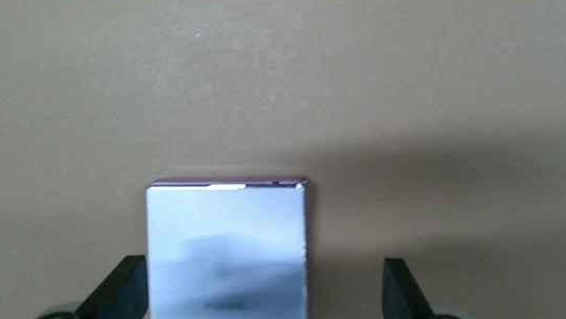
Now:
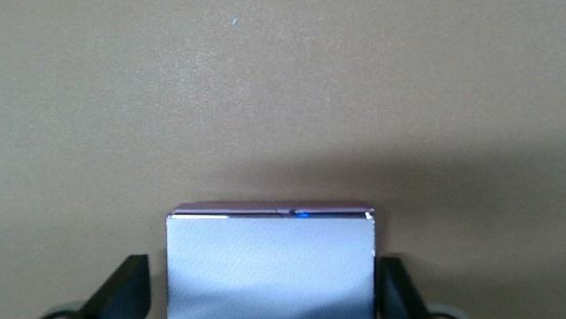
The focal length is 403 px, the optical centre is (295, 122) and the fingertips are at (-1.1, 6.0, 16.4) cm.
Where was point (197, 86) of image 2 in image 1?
[171, 86]
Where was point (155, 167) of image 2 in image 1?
[138, 151]
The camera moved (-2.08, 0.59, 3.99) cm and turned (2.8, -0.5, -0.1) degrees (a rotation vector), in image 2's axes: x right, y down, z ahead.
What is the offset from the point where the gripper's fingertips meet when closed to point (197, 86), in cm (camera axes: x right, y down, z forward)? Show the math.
Match in image 1: (171, 86)
Lens distortion: small
Corrected for the turn = (171, 86) rotated by (-2.8, 0.5, 0.1) degrees = (175, 106)
Parallax in x = 175 - 197 = -22 px
Pixels from centre = 175 - 295 = -120 px
Depth = (focal length · move right - pixels from centre · move ahead) / parallax = (403 · (-2.08) - (-120) · 3.99) / (-22) = (-838.24 - (-478.8)) / (-22) = -359.44 / (-22) = 16.3 cm
Right of the camera = (x - centre x) · depth / focal length = (197 - 295) · 16.3 / 403 = -4.0 cm
Down from the camera = (y - centre y) · depth / focal length = (86 - 122) · 16.3 / 403 = -1.5 cm
Offset = (right, down, depth) - fingertips = (-4.0, -1.5, 16.3) - (-1.1, 6.0, 16.4) = (-2.9, -7.5, -0.1) cm
Would closing now pinch that exact spot? no
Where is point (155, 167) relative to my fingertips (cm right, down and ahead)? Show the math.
Match in image 1: (138, 151)
Lens distortion: small
Corrected for the turn = (138, 151) rotated by (-2.8, 0.5, 0.1) degrees = (141, 170)
Parallax in x = 141 - 155 = -14 px
Pixels from centre = 141 - 295 = -154 px
Depth = (focal length · move right - pixels from centre · move ahead) / parallax = (403 · (-2.08) - (-154) · 3.99) / (-14) = (-838.24 - (-614.46)) / (-14) = -223.78 / (-14) = 16.0 cm
Right of the camera = (x - centre x) · depth / focal length = (155 - 295) · 16.0 / 403 = -5.6 cm
Down from the camera = (y - centre y) · depth / focal length = (167 - 122) · 16.0 / 403 = 1.8 cm
Offset = (right, down, depth) - fingertips = (-5.6, 1.8, 16.0) - (-1.1, 6.0, 16.4) = (-4.5, -4.2, -0.4) cm
Would closing now pinch that exact spot? no
